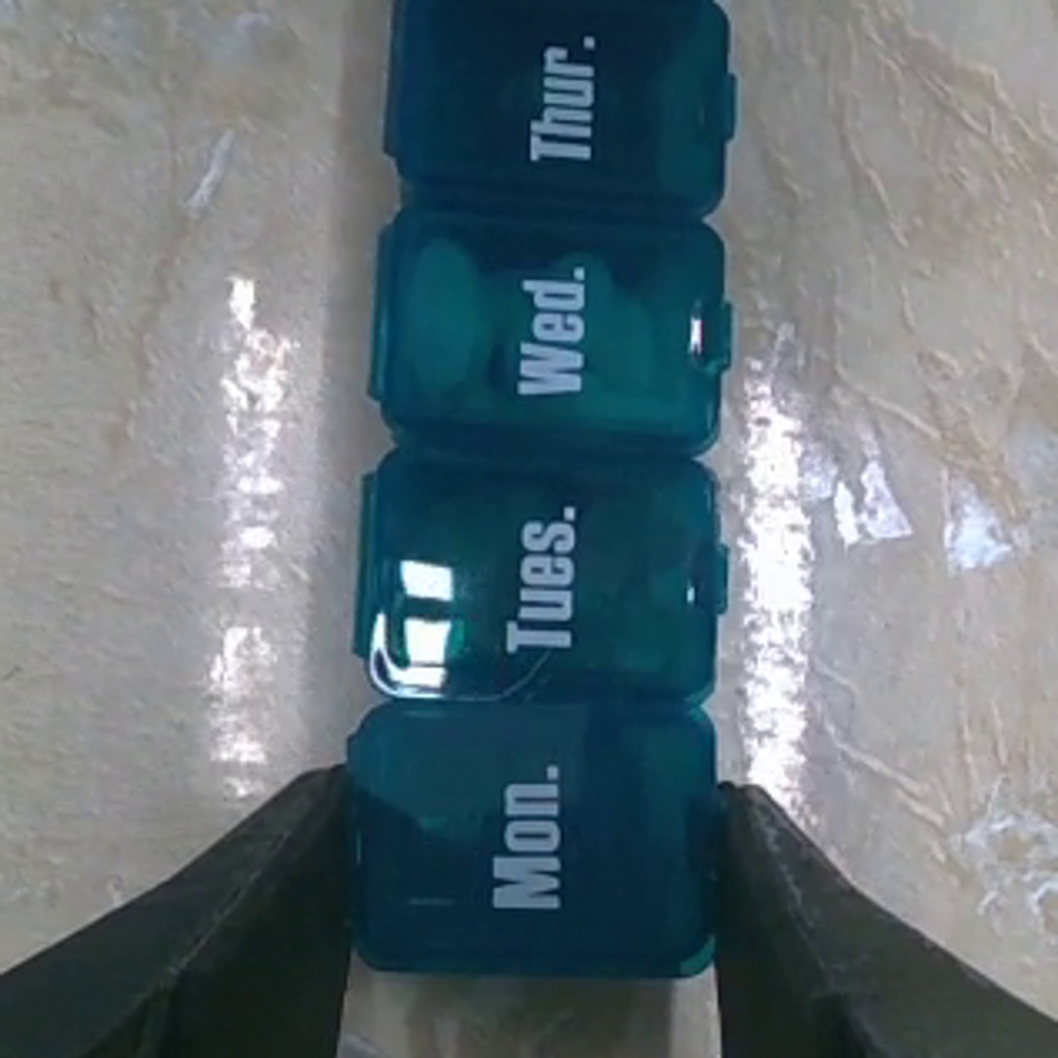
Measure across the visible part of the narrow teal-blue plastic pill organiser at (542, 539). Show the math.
Actual size ≈ 4.0 cm
Edges: (372, 374), (719, 384)
Size in the image = √((719 − 372)² + (384 − 374)²) = 347 px
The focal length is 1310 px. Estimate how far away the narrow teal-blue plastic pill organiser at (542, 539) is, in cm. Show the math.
Depth = focal length × actual size ÷ size in the image = 1310 × 4.0 ÷ 347 = 15.1 cm
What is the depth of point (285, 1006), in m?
0.111
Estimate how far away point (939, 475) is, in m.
0.177
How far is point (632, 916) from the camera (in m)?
0.145
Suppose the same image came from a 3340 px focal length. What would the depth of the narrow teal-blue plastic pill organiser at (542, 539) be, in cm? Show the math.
Depth = focal length × actual size ÷ size in the image = 3340 × 4.0 ÷ 347 = 38.5 cm
